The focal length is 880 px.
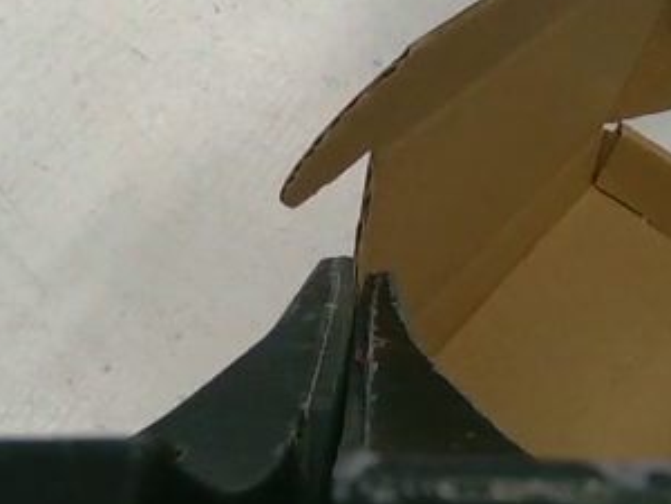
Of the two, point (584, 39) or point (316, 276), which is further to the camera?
point (584, 39)

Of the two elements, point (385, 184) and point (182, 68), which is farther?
point (182, 68)

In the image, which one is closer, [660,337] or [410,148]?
[410,148]

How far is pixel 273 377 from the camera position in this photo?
0.096 metres

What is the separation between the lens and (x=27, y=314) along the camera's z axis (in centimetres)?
27.6

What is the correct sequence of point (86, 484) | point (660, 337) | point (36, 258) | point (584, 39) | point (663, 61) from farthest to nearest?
1. point (36, 258)
2. point (660, 337)
3. point (663, 61)
4. point (584, 39)
5. point (86, 484)

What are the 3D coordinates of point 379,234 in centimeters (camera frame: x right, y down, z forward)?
(0.8, -0.3, 15.3)

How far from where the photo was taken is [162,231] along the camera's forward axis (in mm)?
295

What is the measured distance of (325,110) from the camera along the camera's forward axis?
0.326 metres

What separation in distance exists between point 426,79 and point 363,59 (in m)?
0.209

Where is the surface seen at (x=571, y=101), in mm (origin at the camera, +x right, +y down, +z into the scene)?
(55, -35, 199)

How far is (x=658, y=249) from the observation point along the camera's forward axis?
261mm

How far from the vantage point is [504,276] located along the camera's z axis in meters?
0.253

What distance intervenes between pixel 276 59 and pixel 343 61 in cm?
2.6

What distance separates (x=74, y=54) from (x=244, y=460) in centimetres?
26.5

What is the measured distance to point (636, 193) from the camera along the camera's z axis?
264 mm

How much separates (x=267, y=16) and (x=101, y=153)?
0.085 metres

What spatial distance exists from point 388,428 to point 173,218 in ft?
0.739

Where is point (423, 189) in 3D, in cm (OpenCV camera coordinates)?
(1.6, -1.2, 16.0)

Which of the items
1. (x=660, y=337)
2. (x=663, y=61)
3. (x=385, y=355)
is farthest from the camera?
(x=660, y=337)

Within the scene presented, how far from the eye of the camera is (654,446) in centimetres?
23.1

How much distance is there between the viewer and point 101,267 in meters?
0.287

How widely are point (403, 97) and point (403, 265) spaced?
0.161 feet
